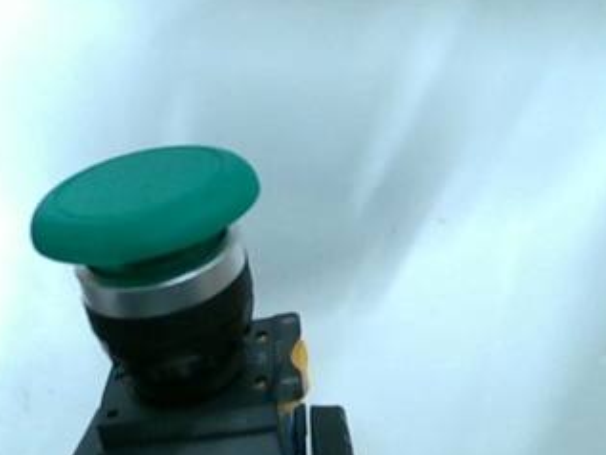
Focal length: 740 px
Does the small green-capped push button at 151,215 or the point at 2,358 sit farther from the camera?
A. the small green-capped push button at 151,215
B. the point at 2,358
B.
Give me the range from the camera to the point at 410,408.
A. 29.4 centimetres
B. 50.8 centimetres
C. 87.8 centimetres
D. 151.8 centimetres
A.
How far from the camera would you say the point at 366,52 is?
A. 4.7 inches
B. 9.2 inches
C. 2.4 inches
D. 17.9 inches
B.
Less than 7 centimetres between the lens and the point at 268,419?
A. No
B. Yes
A.
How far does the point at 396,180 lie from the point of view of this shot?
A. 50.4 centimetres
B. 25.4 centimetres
B.
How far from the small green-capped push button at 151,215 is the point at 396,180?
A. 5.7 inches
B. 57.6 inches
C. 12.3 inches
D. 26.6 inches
A.
